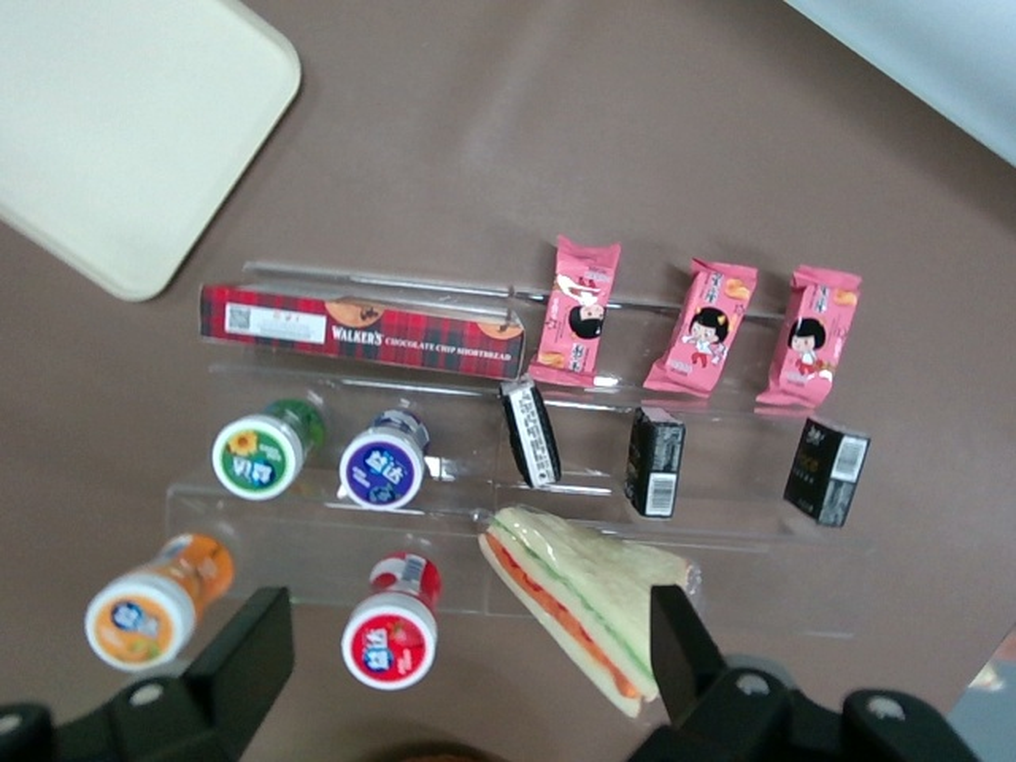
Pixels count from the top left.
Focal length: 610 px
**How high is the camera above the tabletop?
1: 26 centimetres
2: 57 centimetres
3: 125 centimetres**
2

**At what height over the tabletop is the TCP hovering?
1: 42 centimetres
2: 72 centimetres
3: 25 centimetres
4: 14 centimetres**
1

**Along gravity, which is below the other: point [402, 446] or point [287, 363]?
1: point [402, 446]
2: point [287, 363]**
2

